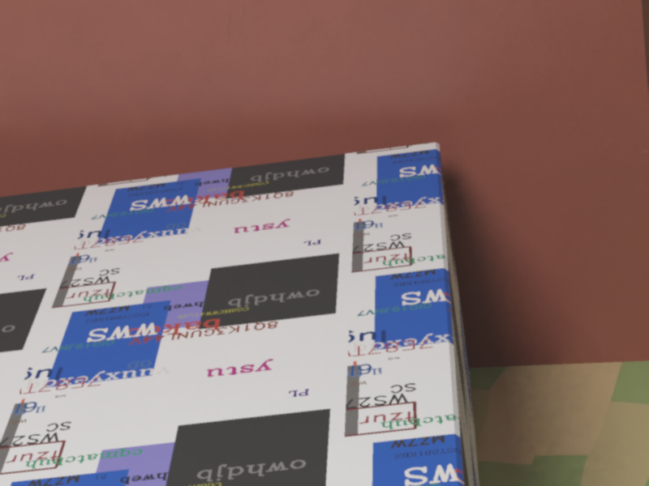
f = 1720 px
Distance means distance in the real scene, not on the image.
Question: how far away is pixel [536, 31] from pixel [644, 188]
Answer: 4.6 cm

Question: Please compute the straight-line distance between pixel [474, 386] and pixel [333, 97].
Answer: 8.0 cm

Question: If you measured straight from pixel [616, 461] to pixel [217, 455] with a ruler, what would you get?
Answer: 13.0 cm

Question: Give me the depth of pixel [644, 188].
Answer: 40.2 cm

